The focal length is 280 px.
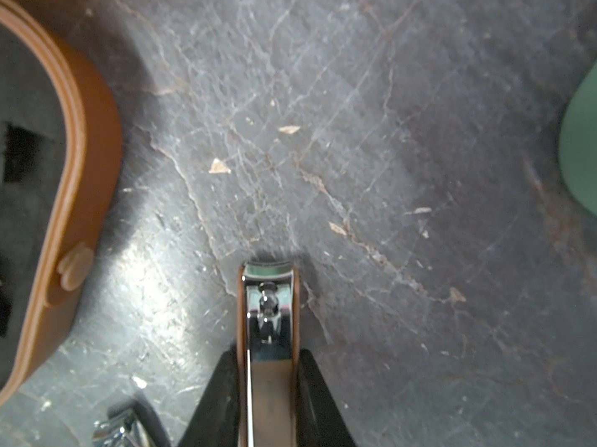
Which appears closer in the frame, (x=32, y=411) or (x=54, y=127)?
(x=54, y=127)

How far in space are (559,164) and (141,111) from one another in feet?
0.438

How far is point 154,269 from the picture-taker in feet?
0.292

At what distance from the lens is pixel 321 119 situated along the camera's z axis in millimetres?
88

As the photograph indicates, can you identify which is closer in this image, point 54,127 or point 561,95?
point 54,127

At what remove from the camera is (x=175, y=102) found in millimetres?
80

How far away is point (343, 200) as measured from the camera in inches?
3.70

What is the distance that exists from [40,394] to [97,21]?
0.383 feet

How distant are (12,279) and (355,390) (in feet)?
0.378

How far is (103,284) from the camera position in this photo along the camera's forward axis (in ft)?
0.287

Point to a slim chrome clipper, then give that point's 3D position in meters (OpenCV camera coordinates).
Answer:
(269, 305), at (-0.009, 0.023, 0.087)

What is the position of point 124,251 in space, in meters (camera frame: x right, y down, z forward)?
(-0.057, 0.008, 0.086)

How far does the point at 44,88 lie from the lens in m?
0.061

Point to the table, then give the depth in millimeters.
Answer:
[417, 143], 94 millimeters

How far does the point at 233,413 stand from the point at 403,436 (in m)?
0.074

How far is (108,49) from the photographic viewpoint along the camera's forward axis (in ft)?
0.240

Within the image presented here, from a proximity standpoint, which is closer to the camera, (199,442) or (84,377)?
(199,442)

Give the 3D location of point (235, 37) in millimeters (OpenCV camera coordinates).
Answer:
(-19, -51, 79)

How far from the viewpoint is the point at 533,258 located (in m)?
0.108
